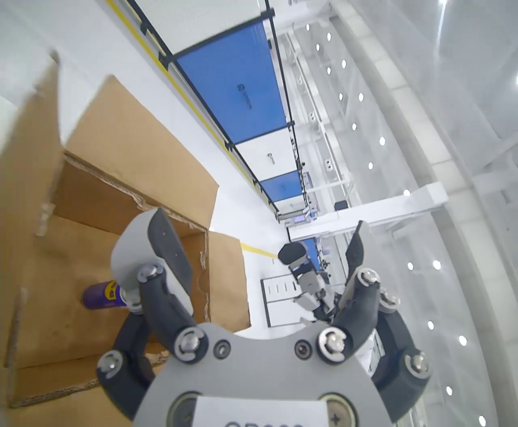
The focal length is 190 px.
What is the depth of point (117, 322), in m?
0.352
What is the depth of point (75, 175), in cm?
22.5
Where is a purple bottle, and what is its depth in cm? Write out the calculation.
Position in the image: (99, 296)
Edges: (102, 282), (104, 308)
Span in the image = √((104 − 102)² + (308 − 282)²) = 26 px
Actual span ≈ 4.2 cm
Distance = focal length × actual span / span in the image = 190 × 4.2 / 26 = 30.7 cm
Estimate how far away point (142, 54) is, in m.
1.590
